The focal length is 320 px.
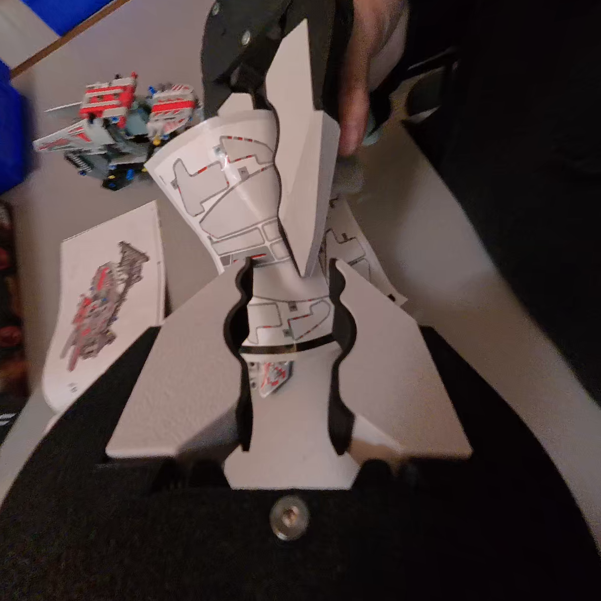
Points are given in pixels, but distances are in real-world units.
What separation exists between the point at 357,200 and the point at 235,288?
20.3cm

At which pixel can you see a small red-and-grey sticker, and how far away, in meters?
(272, 375), 0.244 meters

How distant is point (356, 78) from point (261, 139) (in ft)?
0.175

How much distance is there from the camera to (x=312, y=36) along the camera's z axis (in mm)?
126

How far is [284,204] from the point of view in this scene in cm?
13.3

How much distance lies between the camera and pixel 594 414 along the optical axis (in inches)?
7.90

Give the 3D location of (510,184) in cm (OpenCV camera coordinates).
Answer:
(12.3, -6.8, 19.2)

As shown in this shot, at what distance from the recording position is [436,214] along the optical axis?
26.1 centimetres

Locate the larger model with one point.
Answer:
[124, 131]

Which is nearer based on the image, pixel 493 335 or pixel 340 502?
pixel 340 502

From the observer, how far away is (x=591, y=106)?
0.379 feet

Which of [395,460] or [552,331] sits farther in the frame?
[552,331]

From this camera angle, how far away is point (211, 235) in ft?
0.451

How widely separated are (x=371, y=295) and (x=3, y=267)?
1.415 feet

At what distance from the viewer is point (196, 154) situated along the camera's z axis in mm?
127

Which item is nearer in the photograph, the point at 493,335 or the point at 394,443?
the point at 394,443

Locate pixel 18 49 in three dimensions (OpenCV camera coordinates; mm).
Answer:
(-471, -418, 521)

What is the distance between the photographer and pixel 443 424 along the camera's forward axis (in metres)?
0.069

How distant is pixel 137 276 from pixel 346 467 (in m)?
0.258

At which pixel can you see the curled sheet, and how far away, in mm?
(224, 194), 131 mm
